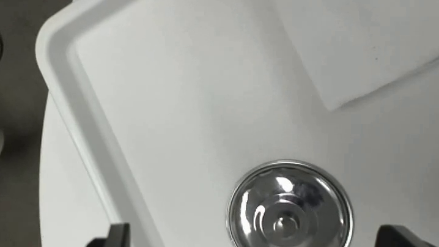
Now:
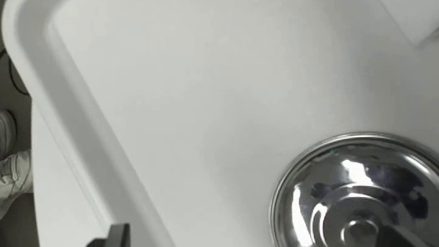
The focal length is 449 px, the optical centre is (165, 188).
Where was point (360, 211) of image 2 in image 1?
[286, 212]
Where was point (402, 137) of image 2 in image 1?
[316, 167]
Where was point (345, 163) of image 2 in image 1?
[278, 179]
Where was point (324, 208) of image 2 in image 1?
[263, 208]
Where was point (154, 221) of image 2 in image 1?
[139, 207]
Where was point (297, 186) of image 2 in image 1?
[247, 192]
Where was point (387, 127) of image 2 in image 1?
[308, 159]
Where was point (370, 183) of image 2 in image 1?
[293, 193]
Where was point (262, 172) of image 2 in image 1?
[224, 179]
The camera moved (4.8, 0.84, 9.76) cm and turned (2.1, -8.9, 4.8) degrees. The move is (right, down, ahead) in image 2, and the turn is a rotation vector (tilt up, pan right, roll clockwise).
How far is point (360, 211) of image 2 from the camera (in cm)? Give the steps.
Match in image 1: (286, 212)
Lens distortion: small
With the camera's turn undone = (286, 212) rotated by (-2.1, 8.9, -4.8) degrees = (367, 217)
Disparity in x = 367 − 360 = 7 px, too small to triangulate
Depth by eye ≈ 22.9 cm
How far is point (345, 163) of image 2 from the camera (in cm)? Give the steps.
Match in image 1: (278, 179)
Lens distortion: small
With the camera's turn undone = (278, 179) rotated by (-2.1, 8.9, -4.8) degrees = (355, 182)
Disparity in y = 182 − 163 = 19 px
Pixels from centre = 182 − 188 = -6 px
Depth = (focal length × move down − pixels from centre × move ahead) / disparity = (449 × 0.84 − (-6) × 9.76) / 19 = (377.16 − (-58.56)) / 19 = 435.72 / 19 = 22.9 cm
